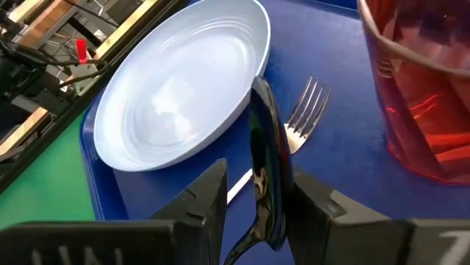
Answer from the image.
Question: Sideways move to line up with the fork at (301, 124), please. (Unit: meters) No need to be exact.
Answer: Estimate: 0.05 meters right.

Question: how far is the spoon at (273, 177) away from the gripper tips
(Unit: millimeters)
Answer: It measures 31 millimeters.

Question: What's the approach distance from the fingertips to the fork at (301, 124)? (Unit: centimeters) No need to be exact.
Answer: The fork at (301, 124): 9 centimeters.

